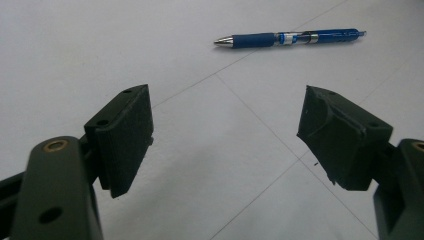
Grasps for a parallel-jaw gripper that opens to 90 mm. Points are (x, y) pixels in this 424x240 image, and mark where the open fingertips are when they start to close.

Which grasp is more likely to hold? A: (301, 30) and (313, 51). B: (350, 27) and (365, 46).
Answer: A

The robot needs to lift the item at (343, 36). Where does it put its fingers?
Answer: [[288, 30], [300, 53]]

